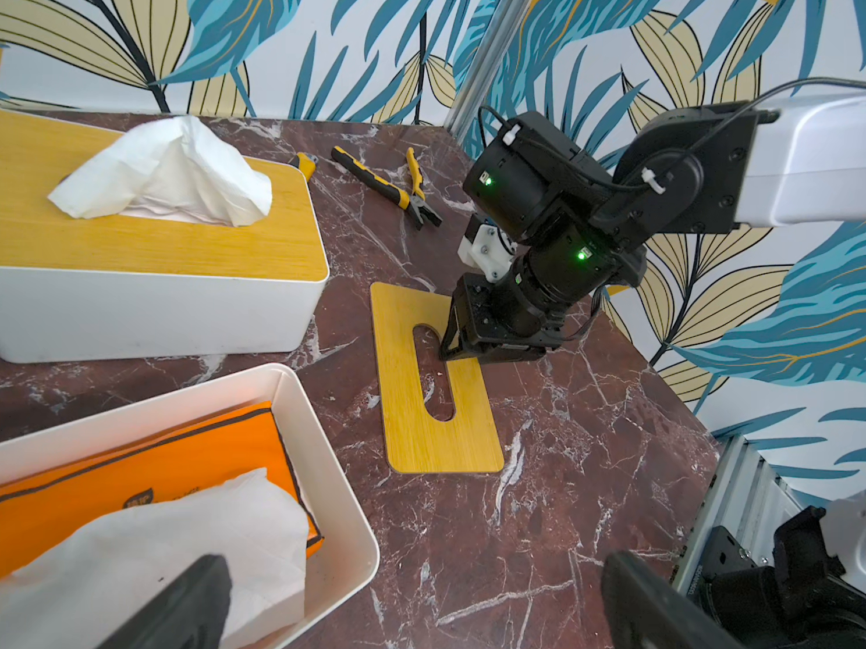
(1) From the wrist camera's view, toward which side should the tissue box at (114, 286) be moved to get in line with the gripper?
Solution: right
(2) Quick one: is the white tissue paper at (173, 173) right or left of the gripper in the frame?
Solution: left
(3) Hey, if I want the gripper to line up with the tissue box at (114, 286), should it head down or up in the picture?
Solution: up
